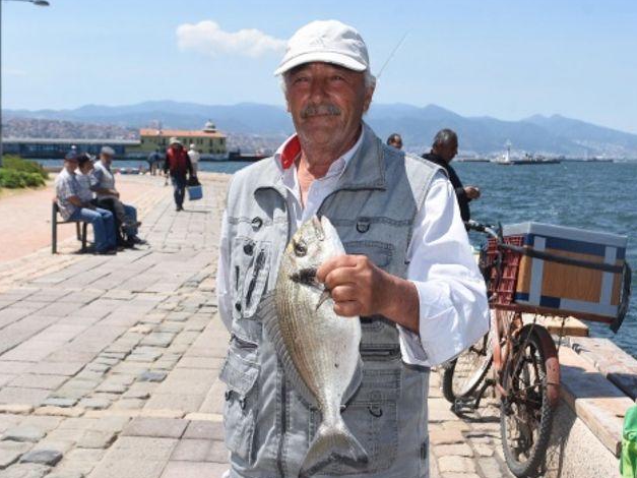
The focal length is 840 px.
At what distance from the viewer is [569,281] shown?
484 centimetres

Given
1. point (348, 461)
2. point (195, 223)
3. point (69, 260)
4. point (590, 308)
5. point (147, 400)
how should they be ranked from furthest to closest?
point (195, 223), point (69, 260), point (147, 400), point (590, 308), point (348, 461)

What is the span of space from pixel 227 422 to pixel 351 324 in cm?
68

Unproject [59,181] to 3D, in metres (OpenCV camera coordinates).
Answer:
(-4.23, -0.94, 13.69)

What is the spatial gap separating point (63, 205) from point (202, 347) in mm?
6619

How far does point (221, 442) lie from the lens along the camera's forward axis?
17.4 ft

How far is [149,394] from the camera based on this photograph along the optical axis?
632 centimetres

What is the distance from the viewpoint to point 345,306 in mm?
1842

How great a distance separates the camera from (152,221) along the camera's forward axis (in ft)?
63.2

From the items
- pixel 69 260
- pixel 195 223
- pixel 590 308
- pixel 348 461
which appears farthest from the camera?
pixel 195 223

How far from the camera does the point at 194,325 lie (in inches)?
341

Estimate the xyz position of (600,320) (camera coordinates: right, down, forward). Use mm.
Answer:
(1671, 484, 4952)

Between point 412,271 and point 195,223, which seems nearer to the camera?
point 412,271

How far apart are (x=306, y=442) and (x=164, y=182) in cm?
3514

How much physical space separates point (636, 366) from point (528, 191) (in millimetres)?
65632

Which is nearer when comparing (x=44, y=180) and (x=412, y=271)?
(x=412, y=271)

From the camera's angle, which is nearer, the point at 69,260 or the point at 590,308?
the point at 590,308

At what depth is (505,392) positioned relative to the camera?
5.33m

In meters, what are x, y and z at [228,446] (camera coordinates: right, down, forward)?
(-0.26, 0.60, 2.42)

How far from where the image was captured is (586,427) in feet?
14.4

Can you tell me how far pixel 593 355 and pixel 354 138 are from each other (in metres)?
3.94

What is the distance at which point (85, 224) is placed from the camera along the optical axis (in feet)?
45.8

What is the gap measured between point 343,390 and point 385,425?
245 millimetres
